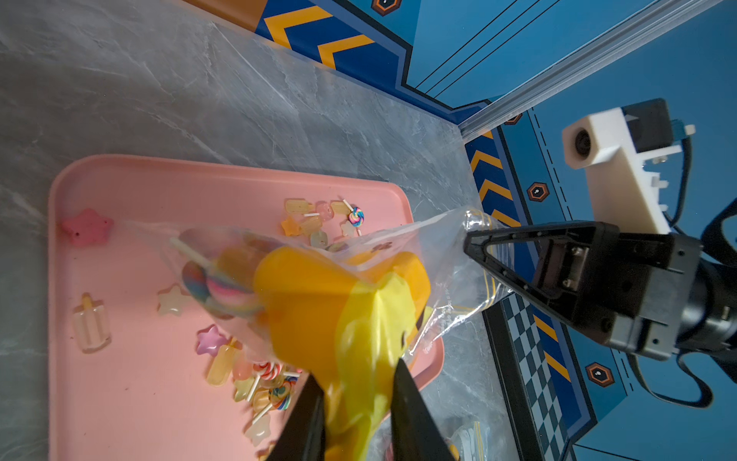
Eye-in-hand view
Is it the spot at pixel (272, 191) or the spot at pixel (645, 189) that's farther from the camera? Tell me briefly. Farther: the spot at pixel (272, 191)
checking depth order, the spot at pixel (227, 80) or the spot at pixel (433, 91) nearer the camera? Tell me briefly. The spot at pixel (227, 80), it seems.
i need the depth for the spot at pixel (456, 72)
I need it in centimeters. Tell me briefly. 52.1 centimeters.
Estimate the real-world distance between the spot at pixel (456, 72) and the spot at pixel (433, 91). I need it in centimeters. Tell me briefly. ~5.8 centimeters
